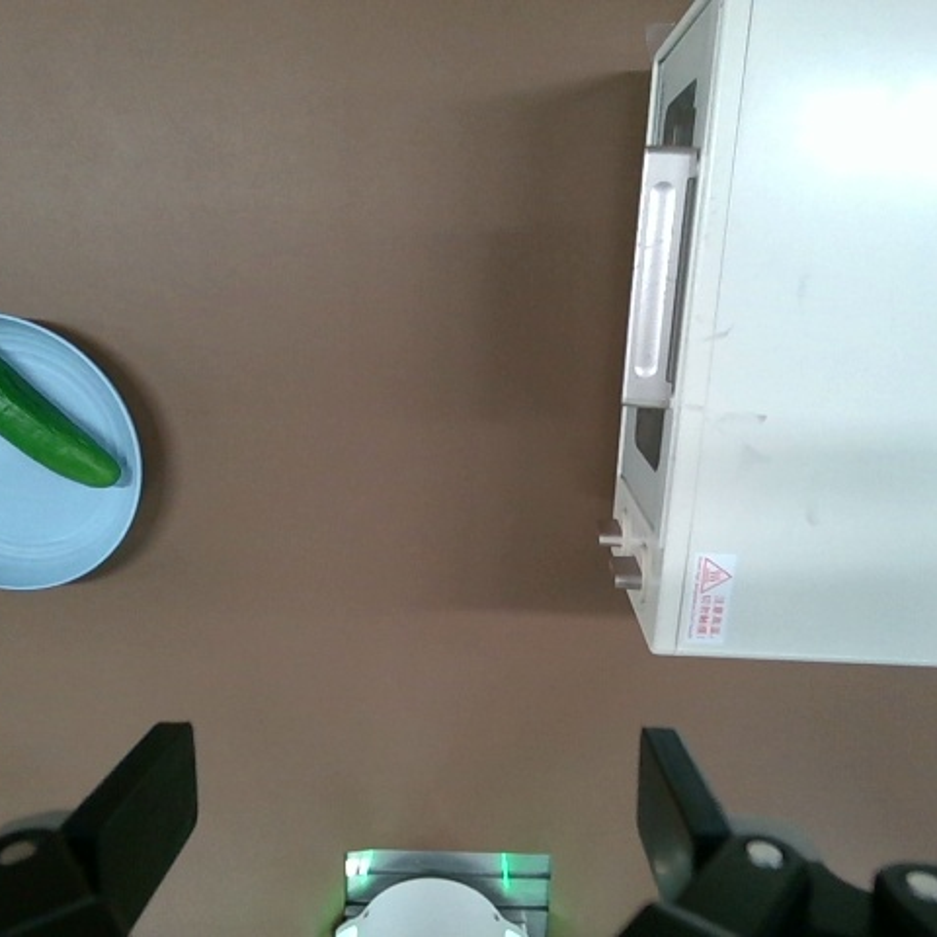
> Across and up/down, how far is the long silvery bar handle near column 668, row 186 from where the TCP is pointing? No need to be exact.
right 10 centimeters, up 17 centimeters
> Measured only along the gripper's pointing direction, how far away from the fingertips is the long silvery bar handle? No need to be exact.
about 25 centimeters
